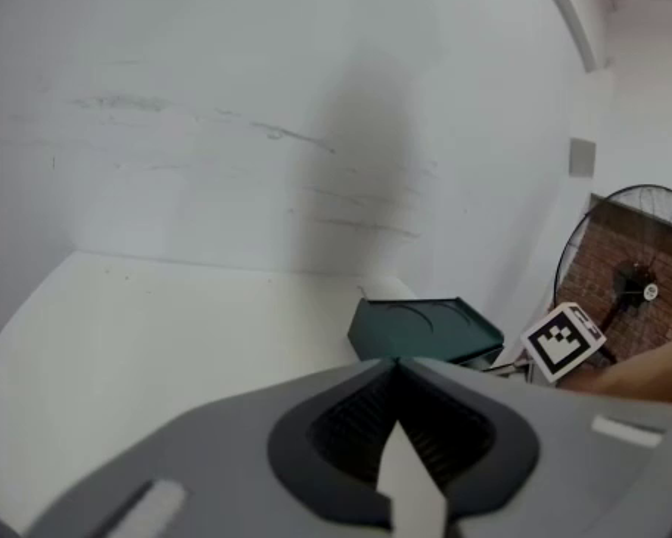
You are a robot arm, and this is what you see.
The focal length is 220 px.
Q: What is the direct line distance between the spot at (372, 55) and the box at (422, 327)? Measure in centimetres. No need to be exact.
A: 53 cm
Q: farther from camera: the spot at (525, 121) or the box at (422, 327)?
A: The spot at (525, 121)
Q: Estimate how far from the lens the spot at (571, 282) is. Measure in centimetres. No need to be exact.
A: 88 cm
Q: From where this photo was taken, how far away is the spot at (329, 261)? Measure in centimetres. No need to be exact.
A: 54 cm
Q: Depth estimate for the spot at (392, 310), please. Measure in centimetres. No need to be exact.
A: 35 cm
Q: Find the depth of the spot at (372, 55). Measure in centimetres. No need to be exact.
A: 33 cm
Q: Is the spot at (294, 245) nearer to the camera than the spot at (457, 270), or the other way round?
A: The spot at (294, 245)
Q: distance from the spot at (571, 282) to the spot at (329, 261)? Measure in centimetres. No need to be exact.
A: 145 cm
